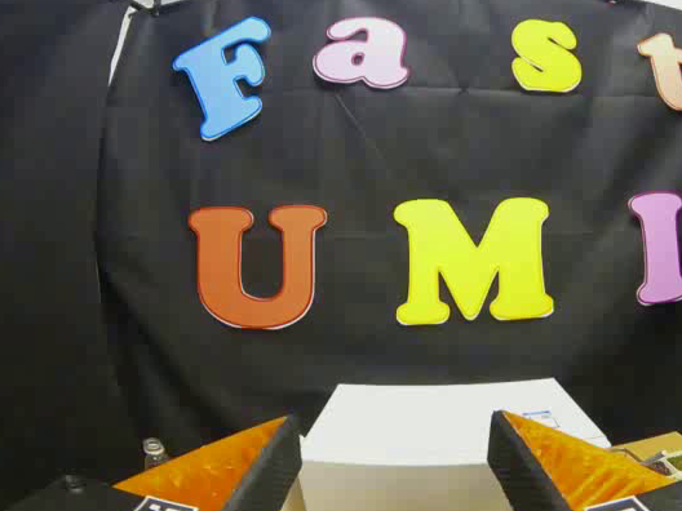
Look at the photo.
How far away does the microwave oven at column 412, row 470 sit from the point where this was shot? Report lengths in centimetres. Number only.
41.1

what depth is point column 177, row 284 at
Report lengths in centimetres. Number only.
86.4

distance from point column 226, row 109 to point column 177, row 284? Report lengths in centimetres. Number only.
46.1

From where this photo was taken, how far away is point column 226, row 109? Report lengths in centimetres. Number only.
87.7

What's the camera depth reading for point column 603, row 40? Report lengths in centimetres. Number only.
77.1

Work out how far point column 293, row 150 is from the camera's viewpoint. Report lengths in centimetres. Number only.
86.2

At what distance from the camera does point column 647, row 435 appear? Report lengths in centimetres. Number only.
71.4

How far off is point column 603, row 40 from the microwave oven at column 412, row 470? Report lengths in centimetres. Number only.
115.1

